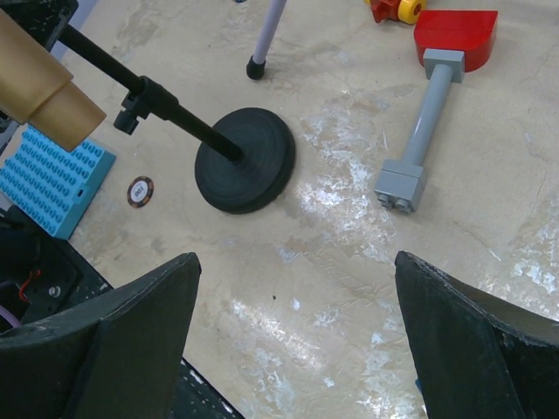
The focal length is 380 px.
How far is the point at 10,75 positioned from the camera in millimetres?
156

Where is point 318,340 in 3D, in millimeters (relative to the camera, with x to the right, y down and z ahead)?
(34, 113, 322)

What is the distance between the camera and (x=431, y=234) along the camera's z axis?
30.5 cm

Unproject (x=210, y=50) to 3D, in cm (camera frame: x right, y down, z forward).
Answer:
(-8.7, -20.3, 48.9)

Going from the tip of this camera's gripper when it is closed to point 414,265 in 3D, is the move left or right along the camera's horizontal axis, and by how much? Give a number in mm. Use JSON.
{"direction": "right", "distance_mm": 39}

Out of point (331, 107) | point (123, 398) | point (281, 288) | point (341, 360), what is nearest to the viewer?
point (123, 398)

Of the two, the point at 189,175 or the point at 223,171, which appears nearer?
the point at 223,171

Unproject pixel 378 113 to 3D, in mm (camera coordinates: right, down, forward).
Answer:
(95, -92, 357)

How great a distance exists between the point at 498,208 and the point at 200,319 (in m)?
0.289

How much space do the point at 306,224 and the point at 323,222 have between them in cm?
1.8

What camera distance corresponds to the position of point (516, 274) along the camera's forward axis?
0.883 ft

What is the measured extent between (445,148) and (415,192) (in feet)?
0.194

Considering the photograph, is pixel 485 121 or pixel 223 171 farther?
pixel 223 171

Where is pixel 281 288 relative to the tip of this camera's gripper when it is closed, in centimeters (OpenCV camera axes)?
(-0.3, 4.5, 20.3)

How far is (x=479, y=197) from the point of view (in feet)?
0.970

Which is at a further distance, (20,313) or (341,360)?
(20,313)

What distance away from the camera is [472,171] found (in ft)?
0.997

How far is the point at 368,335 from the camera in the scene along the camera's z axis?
30.5 centimetres

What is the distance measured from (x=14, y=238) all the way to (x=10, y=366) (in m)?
0.510

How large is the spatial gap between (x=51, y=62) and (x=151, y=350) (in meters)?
0.134

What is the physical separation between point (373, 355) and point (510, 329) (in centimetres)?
24.8

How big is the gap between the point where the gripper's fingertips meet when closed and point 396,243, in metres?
0.192

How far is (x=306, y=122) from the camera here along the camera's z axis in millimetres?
392

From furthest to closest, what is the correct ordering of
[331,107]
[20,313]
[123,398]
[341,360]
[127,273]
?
1. [20,313]
2. [127,273]
3. [331,107]
4. [341,360]
5. [123,398]

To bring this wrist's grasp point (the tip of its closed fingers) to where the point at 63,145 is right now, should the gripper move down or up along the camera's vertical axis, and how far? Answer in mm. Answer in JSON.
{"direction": "up", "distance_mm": 57}

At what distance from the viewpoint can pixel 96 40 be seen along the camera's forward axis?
61.6 cm

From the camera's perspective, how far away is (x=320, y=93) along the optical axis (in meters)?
0.393
